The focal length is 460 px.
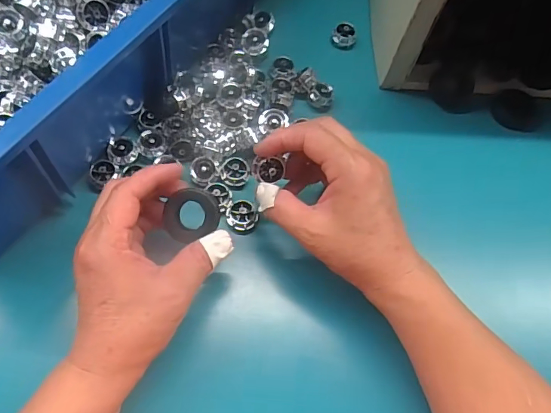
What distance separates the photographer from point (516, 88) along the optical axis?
464 millimetres

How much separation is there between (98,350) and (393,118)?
344mm

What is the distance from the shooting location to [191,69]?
0.438 meters

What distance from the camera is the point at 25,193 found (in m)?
0.332

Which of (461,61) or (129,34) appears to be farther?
(461,61)

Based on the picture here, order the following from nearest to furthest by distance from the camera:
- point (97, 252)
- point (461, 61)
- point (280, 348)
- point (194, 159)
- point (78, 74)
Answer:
1. point (97, 252)
2. point (78, 74)
3. point (280, 348)
4. point (194, 159)
5. point (461, 61)

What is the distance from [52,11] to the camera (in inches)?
13.95

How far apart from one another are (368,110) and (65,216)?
0.304 meters

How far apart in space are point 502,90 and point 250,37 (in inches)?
9.94

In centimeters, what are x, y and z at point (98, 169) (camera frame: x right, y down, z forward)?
(-14.3, -3.0, 36.4)

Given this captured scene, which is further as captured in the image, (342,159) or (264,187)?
(264,187)

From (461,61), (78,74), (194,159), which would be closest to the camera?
(78,74)

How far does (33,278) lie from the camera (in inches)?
13.82

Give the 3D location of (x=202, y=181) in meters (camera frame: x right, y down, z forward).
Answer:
(-0.061, -0.021, 0.374)

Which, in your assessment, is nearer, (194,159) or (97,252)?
(97,252)

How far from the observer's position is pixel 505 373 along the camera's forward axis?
0.275m

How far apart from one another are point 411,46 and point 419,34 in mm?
14

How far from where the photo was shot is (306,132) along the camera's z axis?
30.4 centimetres

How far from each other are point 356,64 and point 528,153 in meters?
0.186

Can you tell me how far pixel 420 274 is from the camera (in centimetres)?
29.6

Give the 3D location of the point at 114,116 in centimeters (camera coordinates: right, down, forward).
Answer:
(-13.5, -7.5, 37.7)

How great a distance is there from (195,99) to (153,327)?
0.204 metres

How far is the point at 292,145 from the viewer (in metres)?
0.311
